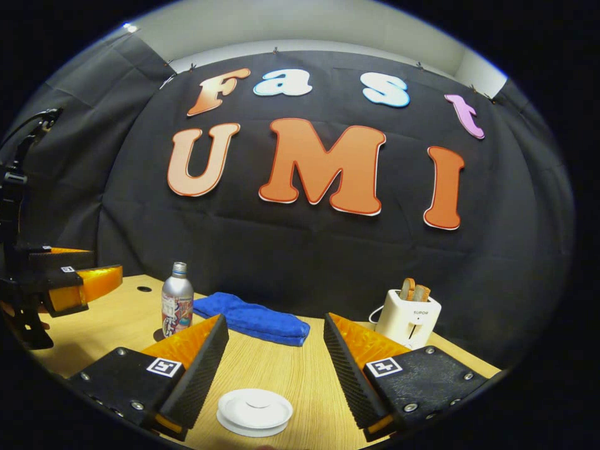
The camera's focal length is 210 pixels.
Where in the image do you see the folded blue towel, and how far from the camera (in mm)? (251, 320), 467 millimetres
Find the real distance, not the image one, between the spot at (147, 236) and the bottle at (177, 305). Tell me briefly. Roughly 527 millimetres in a straight line.
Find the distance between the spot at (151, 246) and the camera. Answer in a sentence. That's 630 millimetres.
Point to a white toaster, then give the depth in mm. (408, 317), 345 millimetres
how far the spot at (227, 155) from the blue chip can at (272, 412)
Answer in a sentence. I can't spot any blue chip can.
